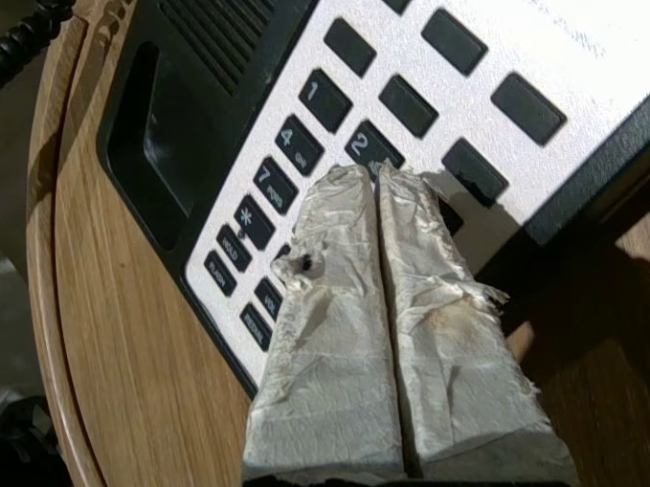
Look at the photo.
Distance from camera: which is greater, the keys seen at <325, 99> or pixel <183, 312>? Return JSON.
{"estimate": "pixel <183, 312>"}
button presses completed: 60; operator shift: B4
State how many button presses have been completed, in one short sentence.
60 button presses have been completed.
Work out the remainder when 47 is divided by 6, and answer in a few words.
The remainder is 5
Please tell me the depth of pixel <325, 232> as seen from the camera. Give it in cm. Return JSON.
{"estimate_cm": 10.6}
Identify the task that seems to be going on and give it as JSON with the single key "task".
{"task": "pressing a button on the telephone"}
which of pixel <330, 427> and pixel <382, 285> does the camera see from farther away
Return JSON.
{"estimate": "pixel <382, 285>"}
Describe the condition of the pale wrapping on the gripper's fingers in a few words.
Wrinkled, worn and torn
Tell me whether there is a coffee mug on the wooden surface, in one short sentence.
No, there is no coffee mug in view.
